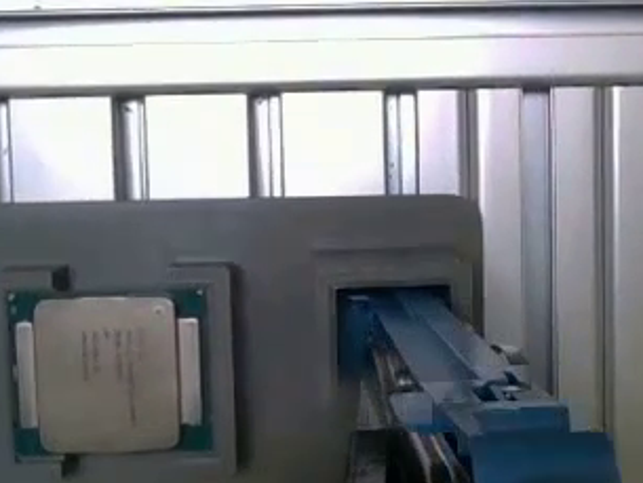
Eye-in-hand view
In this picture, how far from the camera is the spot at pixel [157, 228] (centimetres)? 23.6 centimetres
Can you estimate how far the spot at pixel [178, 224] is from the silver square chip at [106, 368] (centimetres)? 4.3 centimetres
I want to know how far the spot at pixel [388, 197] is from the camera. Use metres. 0.233 metres
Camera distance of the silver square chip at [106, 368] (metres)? 0.231 metres
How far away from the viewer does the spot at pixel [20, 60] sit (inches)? 9.6 inches
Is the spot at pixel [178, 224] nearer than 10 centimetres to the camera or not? No
